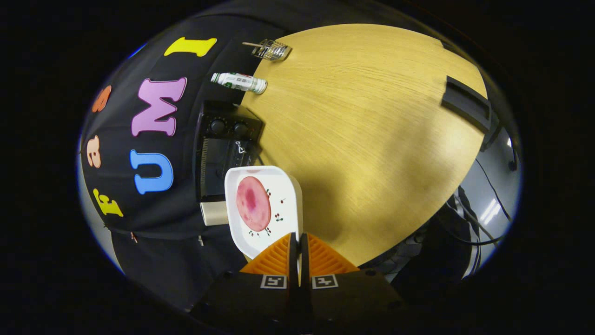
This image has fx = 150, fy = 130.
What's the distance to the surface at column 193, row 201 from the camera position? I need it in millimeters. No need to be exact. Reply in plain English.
The photo places the surface at column 193, row 201 at a depth of 853 millimetres.

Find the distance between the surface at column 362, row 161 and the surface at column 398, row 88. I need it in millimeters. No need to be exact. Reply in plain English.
From the surface at column 362, row 161 to the surface at column 398, row 88 it is 153 millimetres.

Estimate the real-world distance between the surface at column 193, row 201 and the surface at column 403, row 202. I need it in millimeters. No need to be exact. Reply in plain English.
The direct distance between the surface at column 193, row 201 and the surface at column 403, row 202 works out to 1140 millimetres.

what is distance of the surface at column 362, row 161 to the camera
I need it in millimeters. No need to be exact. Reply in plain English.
Measured from the camera, the surface at column 362, row 161 is 231 millimetres away.

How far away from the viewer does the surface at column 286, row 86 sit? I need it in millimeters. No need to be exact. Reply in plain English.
Along the camera's viewing axis, the surface at column 286, row 86 is 353 millimetres out.

